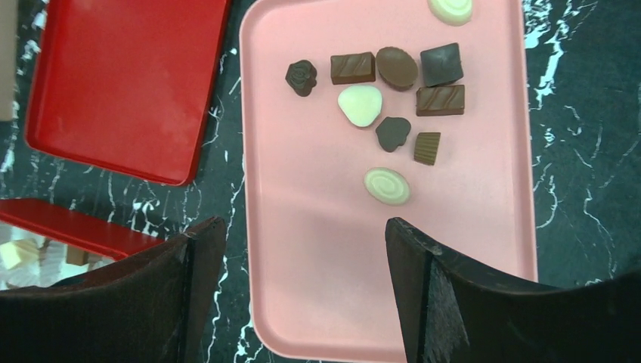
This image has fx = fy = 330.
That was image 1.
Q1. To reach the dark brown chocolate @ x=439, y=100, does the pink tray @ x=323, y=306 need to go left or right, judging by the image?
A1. right

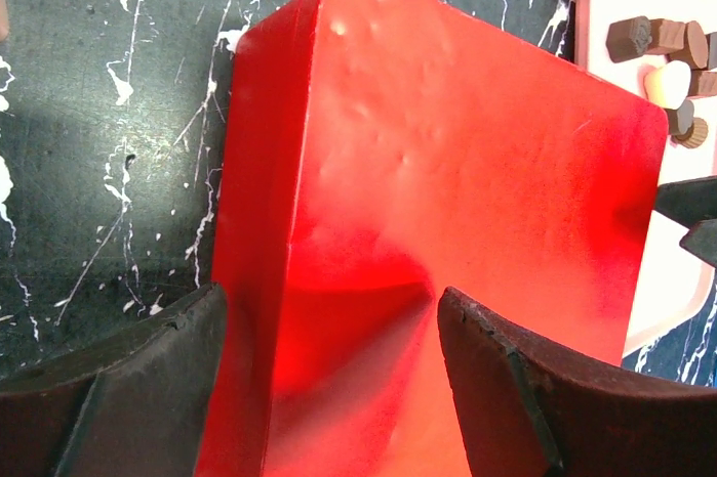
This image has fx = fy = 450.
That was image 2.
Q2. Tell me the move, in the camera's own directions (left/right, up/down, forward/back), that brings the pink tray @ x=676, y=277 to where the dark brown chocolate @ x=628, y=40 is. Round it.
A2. left 12 centimeters / up 16 centimeters / back 12 centimeters

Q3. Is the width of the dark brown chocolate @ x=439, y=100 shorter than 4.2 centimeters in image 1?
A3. yep

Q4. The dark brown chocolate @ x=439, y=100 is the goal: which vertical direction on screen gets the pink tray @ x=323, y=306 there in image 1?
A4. up

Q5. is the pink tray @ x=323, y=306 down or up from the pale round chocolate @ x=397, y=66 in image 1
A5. down

